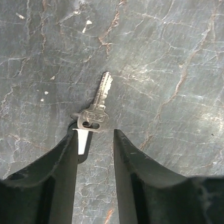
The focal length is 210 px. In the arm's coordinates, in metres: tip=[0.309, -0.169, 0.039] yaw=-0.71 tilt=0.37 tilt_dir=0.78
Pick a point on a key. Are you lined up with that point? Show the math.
Key: at (97, 108)
Going straight down, the gripper lands at: (94, 113)
Gap right in the picture ~ 0.002 m
Gap up in the picture ~ 0.005 m
Picture right, in the arm's axes = (cos(yaw), sin(yaw)) = (cos(-0.71), sin(-0.71)) = (0.758, -0.652)
Picture up, in the arm's axes = (-sin(yaw), cos(yaw)) = (0.652, 0.758)
Move = gap right * picture right + gap up * picture up = 0.002 * (0.758, -0.652) + 0.005 * (0.652, 0.758) = (0.005, 0.002) m
Target = tip + move = (0.309, -0.169) + (0.005, 0.002) = (0.314, -0.167) m
Length of the move = sqrt(0.005**2 + 0.002**2) = 0.005 m
Lined up (within 0.02 m)? 0.005 < 0.02, so yes
